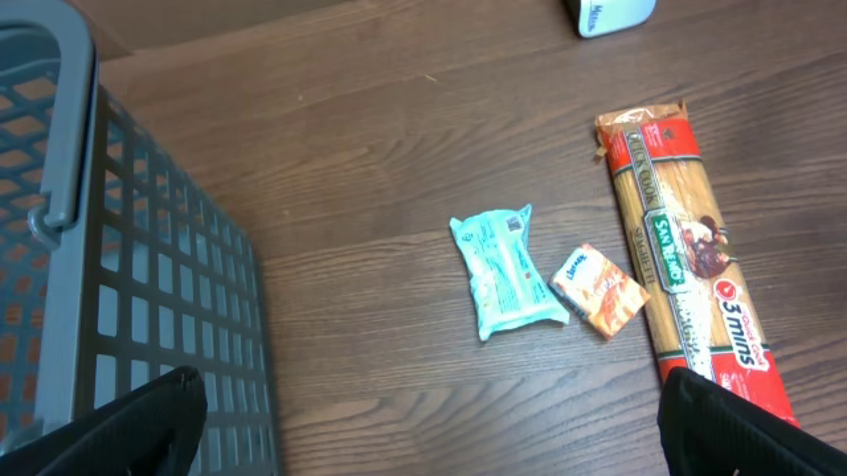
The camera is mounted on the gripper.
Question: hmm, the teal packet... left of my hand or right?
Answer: Right

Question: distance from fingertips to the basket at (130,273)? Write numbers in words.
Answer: Nine inches

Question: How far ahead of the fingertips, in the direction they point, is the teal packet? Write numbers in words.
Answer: Ten inches

